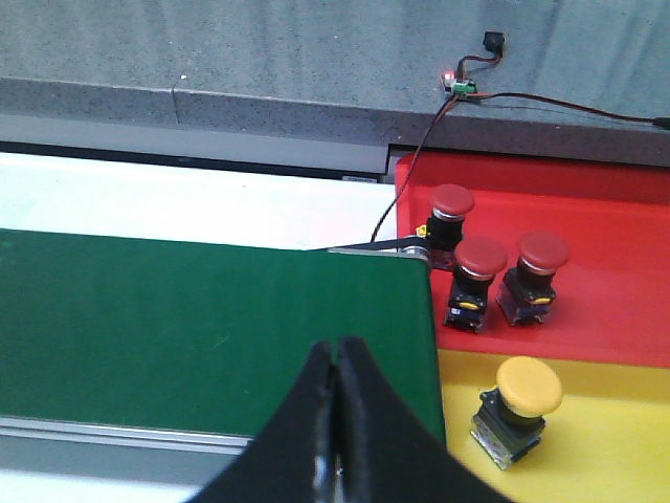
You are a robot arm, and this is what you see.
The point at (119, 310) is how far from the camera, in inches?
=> 13.5 in
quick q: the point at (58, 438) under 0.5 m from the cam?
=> yep
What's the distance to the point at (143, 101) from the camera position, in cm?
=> 51.7 cm
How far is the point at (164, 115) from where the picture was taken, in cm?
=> 52.7 cm
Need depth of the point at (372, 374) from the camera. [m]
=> 0.094 m
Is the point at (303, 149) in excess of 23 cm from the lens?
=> yep
